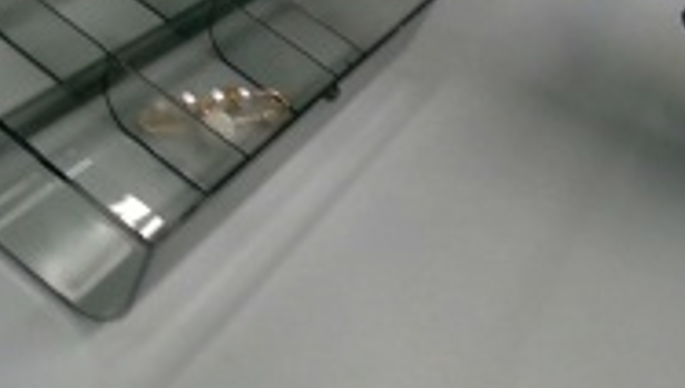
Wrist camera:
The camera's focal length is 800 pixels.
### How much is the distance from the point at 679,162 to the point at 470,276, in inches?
6.3 in

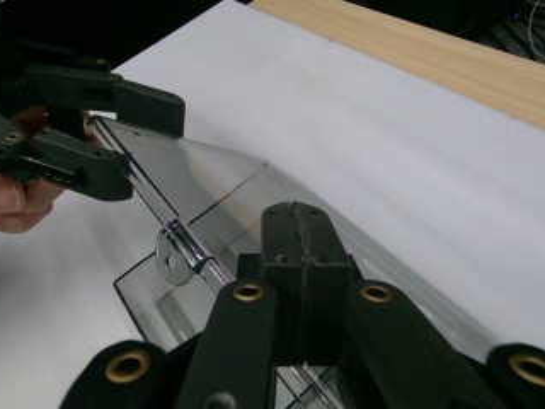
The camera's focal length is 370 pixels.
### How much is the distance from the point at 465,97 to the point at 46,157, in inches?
12.4 in

